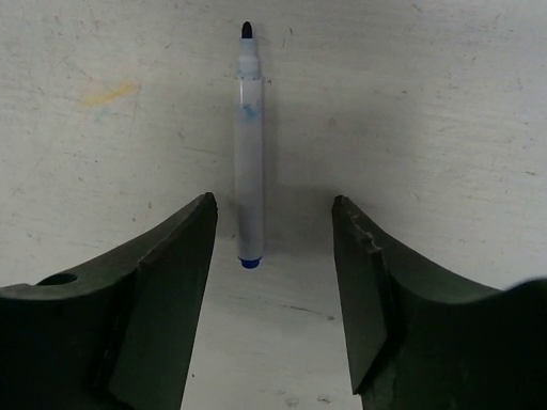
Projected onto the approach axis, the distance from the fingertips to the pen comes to 0.01 m.
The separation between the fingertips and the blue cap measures 0.03 m.
